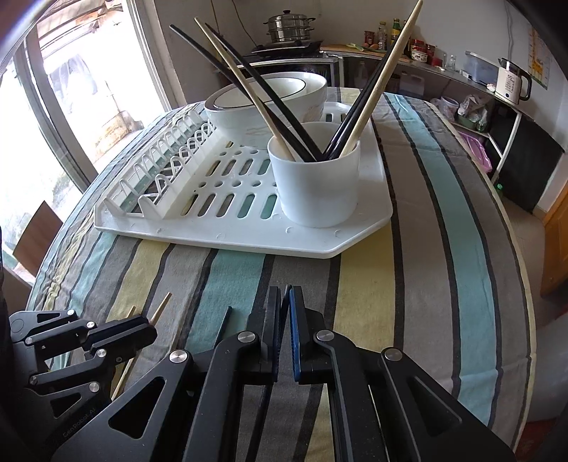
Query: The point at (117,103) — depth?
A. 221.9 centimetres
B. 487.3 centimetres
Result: A
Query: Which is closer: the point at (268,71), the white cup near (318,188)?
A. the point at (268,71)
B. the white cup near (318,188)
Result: B
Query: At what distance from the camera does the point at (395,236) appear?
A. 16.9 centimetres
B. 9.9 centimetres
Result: A
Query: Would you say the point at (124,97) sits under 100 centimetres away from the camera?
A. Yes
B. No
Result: B
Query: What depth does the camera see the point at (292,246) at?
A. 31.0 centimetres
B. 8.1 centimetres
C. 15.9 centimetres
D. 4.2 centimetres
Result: C
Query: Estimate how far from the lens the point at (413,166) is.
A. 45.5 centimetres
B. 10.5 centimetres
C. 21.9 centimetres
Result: C
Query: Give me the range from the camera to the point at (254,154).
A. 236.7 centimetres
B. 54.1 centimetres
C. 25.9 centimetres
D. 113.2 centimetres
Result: C
